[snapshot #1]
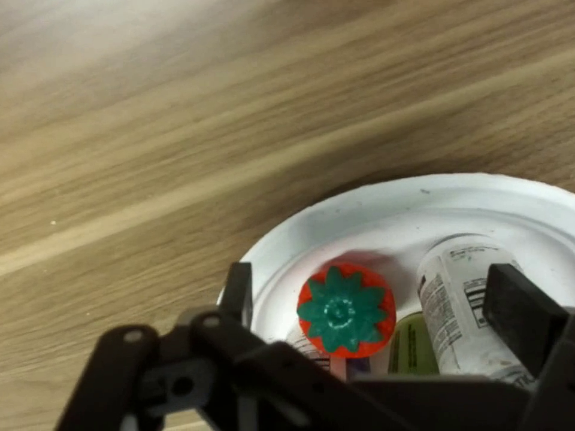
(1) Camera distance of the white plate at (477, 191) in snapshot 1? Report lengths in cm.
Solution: The distance between the camera and the white plate at (477, 191) in snapshot 1 comes out to 17.1 cm.
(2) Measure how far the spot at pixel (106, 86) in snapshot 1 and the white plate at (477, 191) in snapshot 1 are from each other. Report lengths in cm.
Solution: The spot at pixel (106, 86) in snapshot 1 and the white plate at (477, 191) in snapshot 1 sit about 15.8 cm from each other.
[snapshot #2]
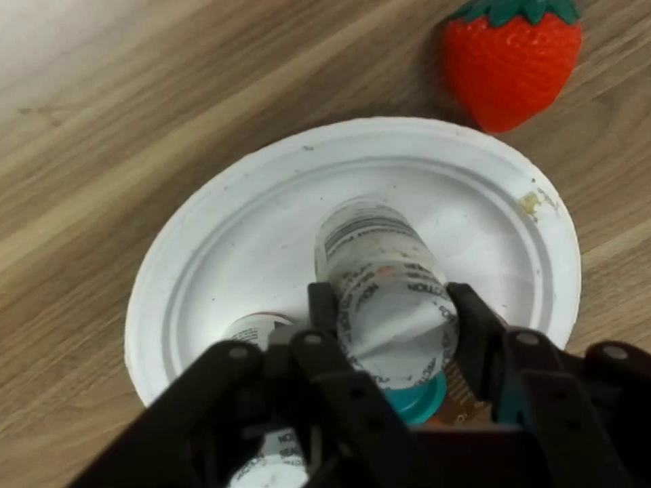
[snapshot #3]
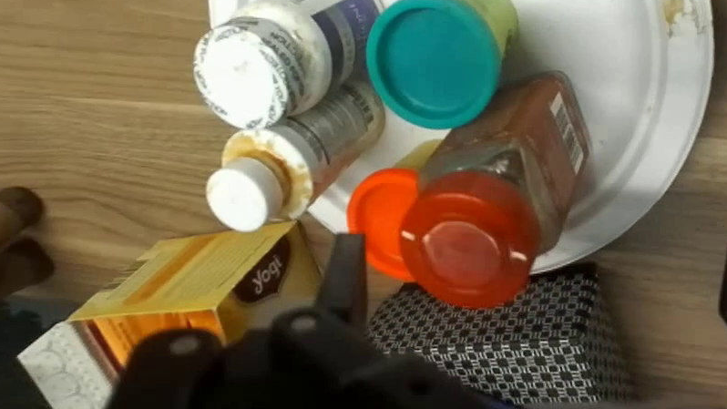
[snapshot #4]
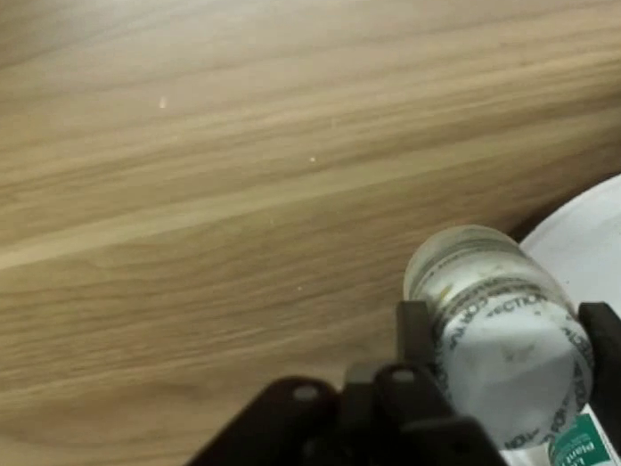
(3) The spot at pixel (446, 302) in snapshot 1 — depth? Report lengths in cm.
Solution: The z-distance from the camera to the spot at pixel (446, 302) in snapshot 1 is 17.7 cm.
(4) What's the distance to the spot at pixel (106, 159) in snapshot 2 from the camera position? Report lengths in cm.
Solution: Along the camera's viewing axis, the spot at pixel (106, 159) in snapshot 2 is 20.0 cm out.
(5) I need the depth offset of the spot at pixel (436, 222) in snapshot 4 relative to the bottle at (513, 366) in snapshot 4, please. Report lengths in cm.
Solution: The spot at pixel (436, 222) in snapshot 4 is more remote from the camera than the bottle at (513, 366) in snapshot 4 by 14.7 cm.
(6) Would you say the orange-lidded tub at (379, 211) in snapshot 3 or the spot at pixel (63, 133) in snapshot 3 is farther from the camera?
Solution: Measured from the camera, the farther of the orange-lidded tub at (379, 211) in snapshot 3 and the spot at pixel (63, 133) in snapshot 3 is the spot at pixel (63, 133) in snapshot 3.
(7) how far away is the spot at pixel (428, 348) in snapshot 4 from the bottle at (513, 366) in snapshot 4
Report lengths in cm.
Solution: The direct distance between the bottle at (513, 366) in snapshot 4 and the spot at pixel (428, 348) in snapshot 4 works out to 2.6 cm.
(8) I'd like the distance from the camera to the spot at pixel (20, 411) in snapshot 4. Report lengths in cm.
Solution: The spot at pixel (20, 411) in snapshot 4 appears at a camera distance of 36.1 cm.
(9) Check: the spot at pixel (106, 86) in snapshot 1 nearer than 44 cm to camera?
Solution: yes
